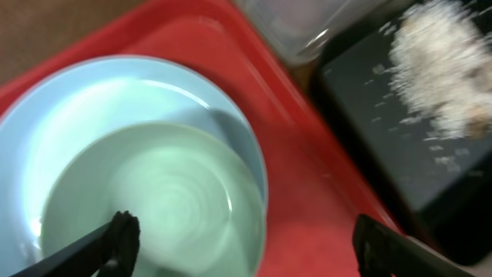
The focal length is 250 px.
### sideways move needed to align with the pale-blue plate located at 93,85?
It's 108 millimeters left.

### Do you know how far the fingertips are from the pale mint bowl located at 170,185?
103 millimeters in a straight line.

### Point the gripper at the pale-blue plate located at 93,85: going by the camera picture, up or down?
Up, as the camera sees it.

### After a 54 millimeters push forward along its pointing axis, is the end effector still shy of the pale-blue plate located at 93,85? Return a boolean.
true

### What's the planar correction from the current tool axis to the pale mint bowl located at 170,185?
Go 55 millimeters left and 38 millimeters down.

